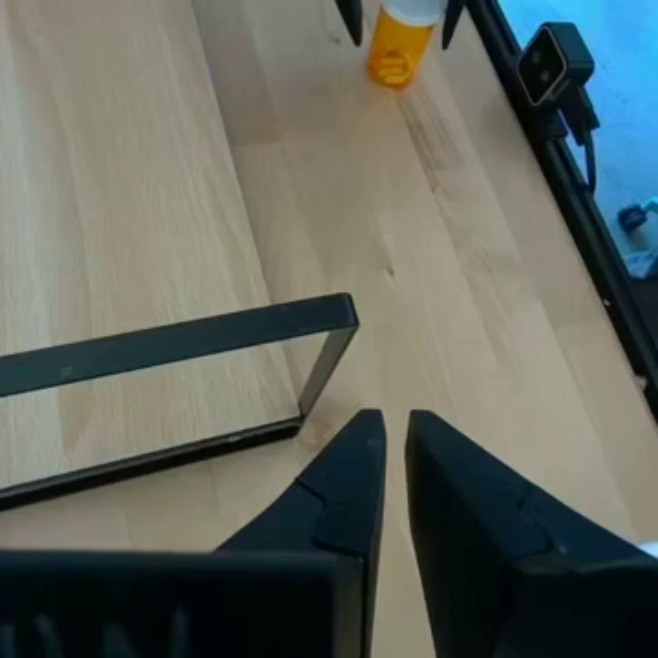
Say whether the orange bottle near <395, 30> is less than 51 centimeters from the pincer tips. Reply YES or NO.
YES
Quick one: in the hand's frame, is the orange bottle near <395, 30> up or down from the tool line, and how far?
11.5 centimeters up
